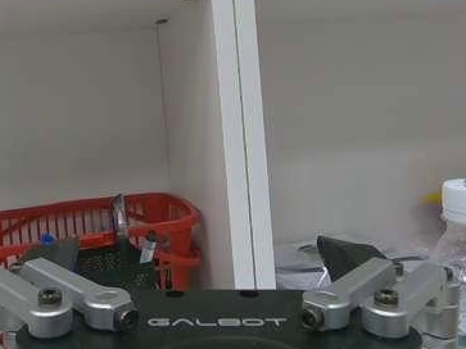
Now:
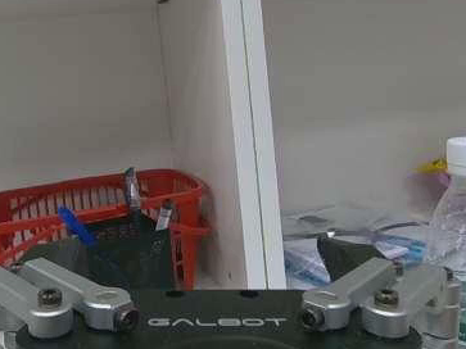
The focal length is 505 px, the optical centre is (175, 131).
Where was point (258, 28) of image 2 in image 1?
[253, 54]
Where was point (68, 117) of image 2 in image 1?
[63, 137]
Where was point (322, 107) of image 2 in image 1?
[326, 131]
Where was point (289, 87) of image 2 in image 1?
[292, 111]
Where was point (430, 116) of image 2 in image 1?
[439, 143]
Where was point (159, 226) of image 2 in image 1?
[144, 258]
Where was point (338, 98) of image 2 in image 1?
[343, 122]
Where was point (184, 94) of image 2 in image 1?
[180, 117]
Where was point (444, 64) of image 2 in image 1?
[455, 90]
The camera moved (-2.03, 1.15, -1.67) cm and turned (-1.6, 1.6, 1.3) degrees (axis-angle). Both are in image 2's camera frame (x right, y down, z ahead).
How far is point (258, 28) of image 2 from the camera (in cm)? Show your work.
Match in image 1: (253, 54)
Lens distortion: small
Without the rotation = (253, 54) rotated by (1.6, -1.6, -1.3) degrees = (237, 38)
Shift in x = 237 - 258 = -21 px
Pixels from centre = 237 - 175 = 62 px
Depth = (focal length * move right - pixels from centre * move ahead) / shift = (505 * (-2.03) - 62 * (-1.67)) / (-21) = (-1025.15 - (-103.54)) / (-21) = -921.61 / (-21) = 43.9 cm
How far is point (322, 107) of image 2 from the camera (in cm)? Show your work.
Match in image 1: (326, 131)
Lens distortion: small
Without the rotation = (326, 131) rotated by (1.6, -1.6, -1.3) degrees = (311, 114)
Shift in x = 311 - 322 = -11 px
Pixels from centre = 311 - 175 = 136 px
Depth = (focal length * move right - pixels from centre * move ahead) / shift = (505 * (-2.03) - 136 * (-1.67)) / (-11) = (-1025.15 - (-227.12)) / (-11) = -798.03 / (-11) = 72.5 cm
